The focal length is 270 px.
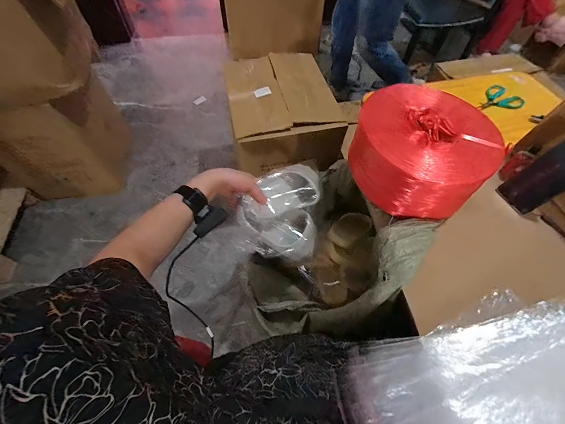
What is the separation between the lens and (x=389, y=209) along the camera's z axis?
0.587m

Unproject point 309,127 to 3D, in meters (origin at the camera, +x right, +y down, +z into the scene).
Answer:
(0.091, -0.286, 0.903)

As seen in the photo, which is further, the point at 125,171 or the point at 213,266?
the point at 125,171

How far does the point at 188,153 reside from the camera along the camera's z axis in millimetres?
1627

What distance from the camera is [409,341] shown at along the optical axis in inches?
16.95

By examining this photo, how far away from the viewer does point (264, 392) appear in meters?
0.451

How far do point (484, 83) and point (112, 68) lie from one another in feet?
6.288

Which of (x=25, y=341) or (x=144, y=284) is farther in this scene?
(x=144, y=284)

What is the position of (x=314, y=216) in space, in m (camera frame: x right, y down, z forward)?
(0.094, 0.013, 0.787)

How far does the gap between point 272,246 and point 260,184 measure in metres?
0.144

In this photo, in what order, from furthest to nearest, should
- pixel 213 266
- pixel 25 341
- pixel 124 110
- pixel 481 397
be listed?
pixel 124 110, pixel 213 266, pixel 481 397, pixel 25 341

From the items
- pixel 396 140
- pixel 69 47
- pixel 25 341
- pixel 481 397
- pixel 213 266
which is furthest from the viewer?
pixel 213 266

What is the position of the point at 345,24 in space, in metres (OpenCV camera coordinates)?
(0.346, -1.037, 1.477)

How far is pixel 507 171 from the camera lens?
60.1 cm

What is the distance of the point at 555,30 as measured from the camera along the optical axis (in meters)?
1.838

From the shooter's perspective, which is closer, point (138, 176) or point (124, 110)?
point (138, 176)

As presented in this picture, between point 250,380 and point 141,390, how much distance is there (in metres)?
0.333

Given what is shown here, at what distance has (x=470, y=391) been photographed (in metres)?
0.379

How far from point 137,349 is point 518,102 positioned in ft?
3.562

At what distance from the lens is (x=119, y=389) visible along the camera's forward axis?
0.171m

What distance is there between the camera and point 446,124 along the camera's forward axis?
520 mm

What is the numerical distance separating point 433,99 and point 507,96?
451 millimetres

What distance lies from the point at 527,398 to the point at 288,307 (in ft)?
1.635
